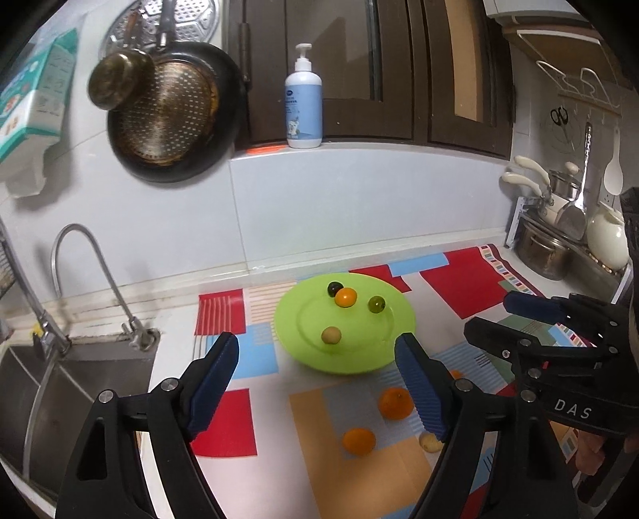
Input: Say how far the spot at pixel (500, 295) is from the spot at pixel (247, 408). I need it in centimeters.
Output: 50.9 centimeters
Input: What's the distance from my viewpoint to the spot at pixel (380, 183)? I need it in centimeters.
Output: 41.4 centimeters
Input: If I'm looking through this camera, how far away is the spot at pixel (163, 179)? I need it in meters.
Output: 0.300 meters
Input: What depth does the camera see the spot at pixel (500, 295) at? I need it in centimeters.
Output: 40.9 centimeters
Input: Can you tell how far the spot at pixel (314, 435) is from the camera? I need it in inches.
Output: 9.1 inches
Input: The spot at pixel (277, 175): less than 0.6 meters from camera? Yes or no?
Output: yes
